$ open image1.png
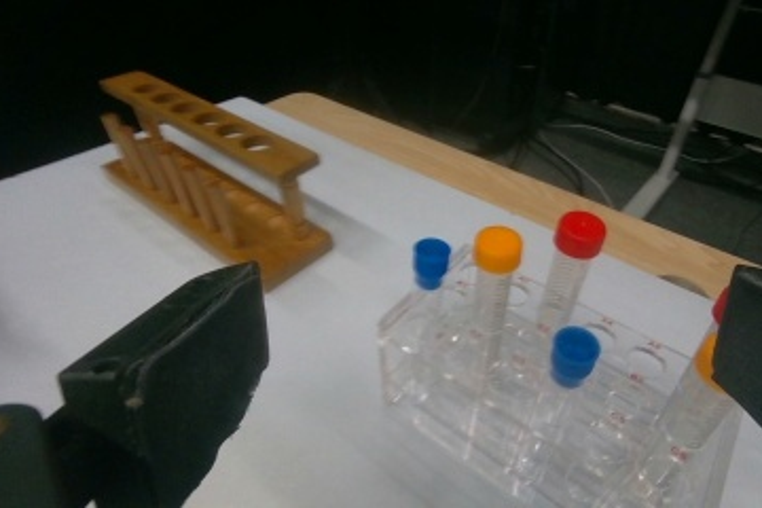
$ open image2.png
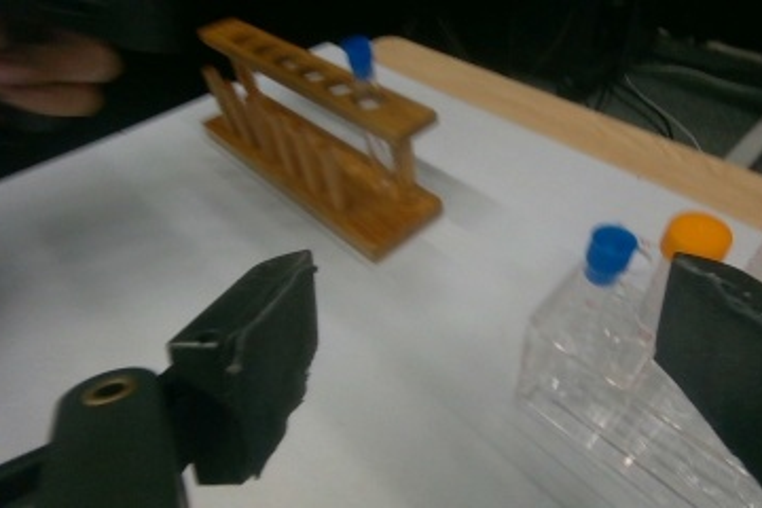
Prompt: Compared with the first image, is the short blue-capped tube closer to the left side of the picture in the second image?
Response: No.

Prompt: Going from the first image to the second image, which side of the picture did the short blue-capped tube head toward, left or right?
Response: Right.

